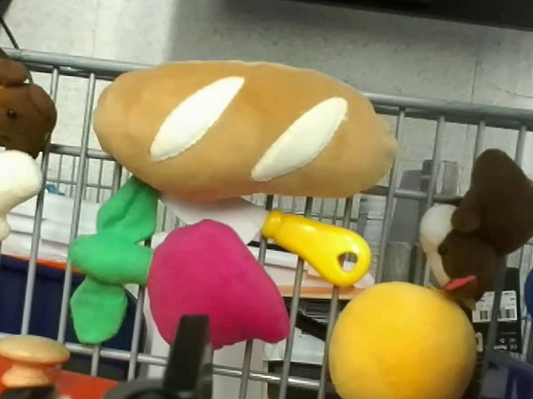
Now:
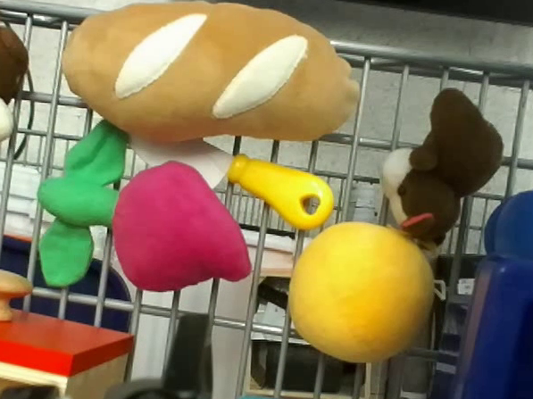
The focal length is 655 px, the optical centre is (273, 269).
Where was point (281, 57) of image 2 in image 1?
[322, 120]
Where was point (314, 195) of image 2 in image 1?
[350, 252]
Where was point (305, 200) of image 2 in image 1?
[341, 256]
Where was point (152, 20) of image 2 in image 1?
[188, 83]
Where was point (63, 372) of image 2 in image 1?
out of view
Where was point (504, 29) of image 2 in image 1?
[512, 35]
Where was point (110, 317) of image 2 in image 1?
[142, 370]
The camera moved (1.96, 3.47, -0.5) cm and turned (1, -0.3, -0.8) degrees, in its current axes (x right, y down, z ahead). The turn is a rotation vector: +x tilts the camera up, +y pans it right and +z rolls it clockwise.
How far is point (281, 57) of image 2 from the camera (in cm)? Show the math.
Same point in image 1: (322, 120)
Lens distortion: small
With the camera's turn undone = (322, 120) rotated by (-1, 0.3, 0.8) degrees = (327, 133)
Shift in y = 133 - 57 = 76 px
Pixels from centre = 133 - 269 = -136 px
Depth = (focal length * move down - pixels from centre * move ahead) / shift = (655 * 3.47 - (-136) * (-0.5)) / 76 = (2272.85 - 68) / 76 = 2204.85 / 76 = 29.0 cm
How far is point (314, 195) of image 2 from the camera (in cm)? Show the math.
Same point in image 1: (350, 252)
Lens distortion: small
With the camera's turn undone = (350, 252) rotated by (-1, 0.3, 0.8) degrees = (354, 265)
Shift in y = 265 - 195 = 70 px
Pixels from centre = 265 - 269 = -4 px
Depth = (focal length * move down - pixels from centre * move ahead) / shift = (655 * 3.47 - (-4) * (-0.5)) / 70 = (2272.85 - 2) / 70 = 2270.85 / 70 = 32.4 cm
